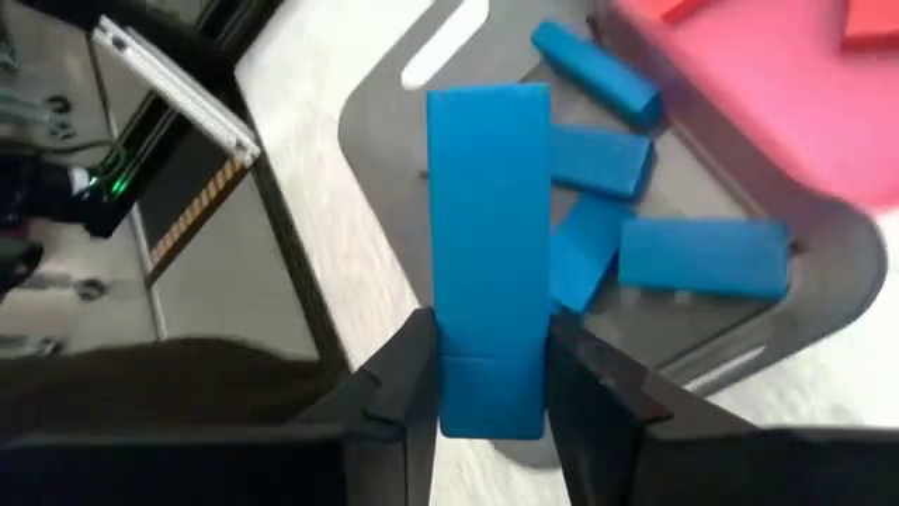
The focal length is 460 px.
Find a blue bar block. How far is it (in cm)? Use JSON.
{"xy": [600, 159], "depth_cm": 22.0}
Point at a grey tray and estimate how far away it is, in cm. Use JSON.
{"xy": [707, 338], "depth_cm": 20.9}
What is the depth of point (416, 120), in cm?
31.2
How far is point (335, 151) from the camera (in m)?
0.351
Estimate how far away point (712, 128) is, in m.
0.207
